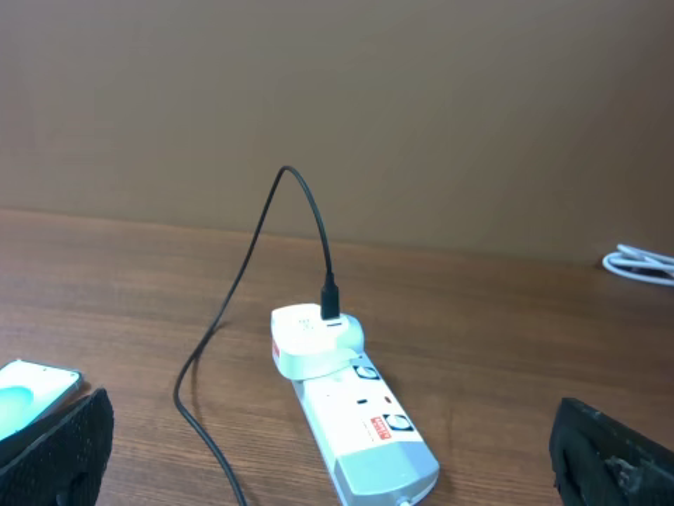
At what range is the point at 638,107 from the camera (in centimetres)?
54.0

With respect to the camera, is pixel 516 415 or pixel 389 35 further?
pixel 389 35

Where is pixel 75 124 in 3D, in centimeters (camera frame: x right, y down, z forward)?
(-36.2, -17.8, 62.1)

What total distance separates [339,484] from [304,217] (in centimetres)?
41.5

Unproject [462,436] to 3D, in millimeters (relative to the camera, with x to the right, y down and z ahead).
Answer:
(94, 137, 340)

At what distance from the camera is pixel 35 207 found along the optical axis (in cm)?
68.3

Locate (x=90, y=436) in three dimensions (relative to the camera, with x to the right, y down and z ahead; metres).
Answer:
(-0.047, 0.035, 0.086)

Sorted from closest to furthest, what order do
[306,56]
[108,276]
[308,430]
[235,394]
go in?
[308,430] → [235,394] → [108,276] → [306,56]

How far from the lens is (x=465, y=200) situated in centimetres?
61.2

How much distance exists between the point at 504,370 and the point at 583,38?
386mm

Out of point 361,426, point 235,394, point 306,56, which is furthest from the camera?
point 306,56

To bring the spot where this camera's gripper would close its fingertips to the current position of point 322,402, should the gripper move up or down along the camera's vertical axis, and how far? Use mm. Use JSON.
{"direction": "down", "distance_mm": 73}

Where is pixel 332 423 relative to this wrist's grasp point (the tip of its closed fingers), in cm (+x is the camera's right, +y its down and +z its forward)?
(-0.2, 8.2, 21.6)

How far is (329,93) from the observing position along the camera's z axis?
0.569 meters

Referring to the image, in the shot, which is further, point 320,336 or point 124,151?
point 124,151

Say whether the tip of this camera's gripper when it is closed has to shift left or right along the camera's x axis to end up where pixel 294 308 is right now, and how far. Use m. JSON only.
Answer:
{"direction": "left", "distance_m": 0.038}

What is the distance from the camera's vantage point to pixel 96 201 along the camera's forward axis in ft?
2.195

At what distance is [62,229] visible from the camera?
2.056 feet

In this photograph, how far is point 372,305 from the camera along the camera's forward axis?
49.8 centimetres

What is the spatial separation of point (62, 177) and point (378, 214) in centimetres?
46.3

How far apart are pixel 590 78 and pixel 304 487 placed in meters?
0.533

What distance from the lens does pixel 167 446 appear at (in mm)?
313

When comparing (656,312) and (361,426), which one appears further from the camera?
(656,312)

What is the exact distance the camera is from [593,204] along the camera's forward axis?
0.597 meters

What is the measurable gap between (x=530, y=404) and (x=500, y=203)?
12.11 inches

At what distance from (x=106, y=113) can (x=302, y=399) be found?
19.33 inches

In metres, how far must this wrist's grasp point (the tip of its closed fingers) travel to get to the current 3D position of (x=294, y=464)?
0.240
